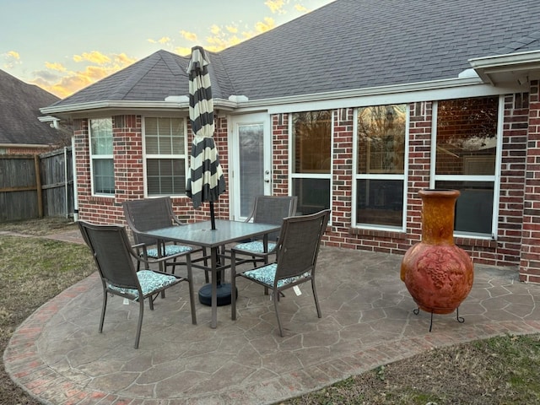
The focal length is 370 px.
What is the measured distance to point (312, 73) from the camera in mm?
6926

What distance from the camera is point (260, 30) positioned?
37.9 feet

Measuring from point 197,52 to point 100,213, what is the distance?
528cm

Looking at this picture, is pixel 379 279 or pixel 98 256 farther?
pixel 379 279

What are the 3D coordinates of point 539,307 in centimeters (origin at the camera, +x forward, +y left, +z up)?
(369, -267, -104)

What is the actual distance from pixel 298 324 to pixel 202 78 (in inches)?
102

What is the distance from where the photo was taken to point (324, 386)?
2449mm

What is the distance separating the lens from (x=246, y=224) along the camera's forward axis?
14.5ft

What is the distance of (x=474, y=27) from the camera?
6188mm

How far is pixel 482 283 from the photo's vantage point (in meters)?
4.43

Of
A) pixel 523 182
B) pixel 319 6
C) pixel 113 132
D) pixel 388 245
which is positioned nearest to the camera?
pixel 523 182

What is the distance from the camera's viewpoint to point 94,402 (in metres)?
2.32

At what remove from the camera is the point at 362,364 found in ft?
8.91

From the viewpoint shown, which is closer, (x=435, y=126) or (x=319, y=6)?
(x=435, y=126)

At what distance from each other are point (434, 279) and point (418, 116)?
3.10 metres

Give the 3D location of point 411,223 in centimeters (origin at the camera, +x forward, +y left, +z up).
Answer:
(564, -213, -31)

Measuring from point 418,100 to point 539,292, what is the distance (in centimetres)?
290

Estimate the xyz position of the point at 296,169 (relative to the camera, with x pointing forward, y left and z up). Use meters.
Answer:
(6.65, -0.47, 0.59)

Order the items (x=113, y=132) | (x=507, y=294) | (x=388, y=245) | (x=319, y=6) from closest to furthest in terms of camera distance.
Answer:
(x=507, y=294)
(x=388, y=245)
(x=113, y=132)
(x=319, y=6)

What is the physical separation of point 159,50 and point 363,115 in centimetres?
529

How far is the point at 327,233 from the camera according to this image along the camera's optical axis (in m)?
6.38

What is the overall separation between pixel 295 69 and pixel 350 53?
3.52ft
